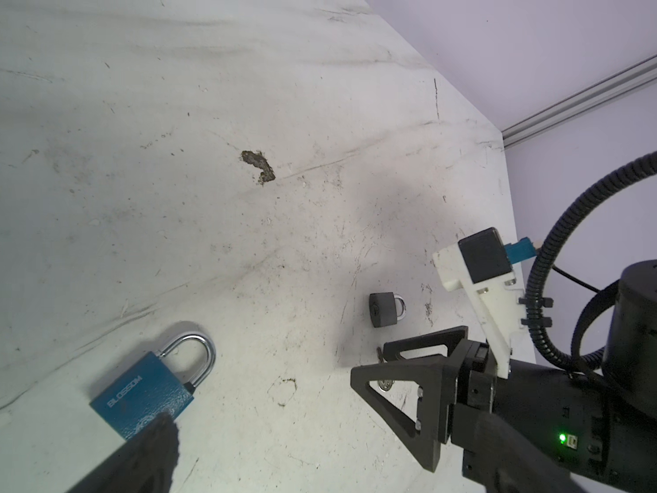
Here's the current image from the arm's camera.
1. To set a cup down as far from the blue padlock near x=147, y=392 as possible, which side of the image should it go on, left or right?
right
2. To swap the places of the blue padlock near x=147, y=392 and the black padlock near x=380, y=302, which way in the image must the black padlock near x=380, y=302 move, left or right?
left
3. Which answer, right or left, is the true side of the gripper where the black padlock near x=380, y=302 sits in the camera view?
right
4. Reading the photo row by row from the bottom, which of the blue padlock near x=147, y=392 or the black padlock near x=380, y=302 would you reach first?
the blue padlock
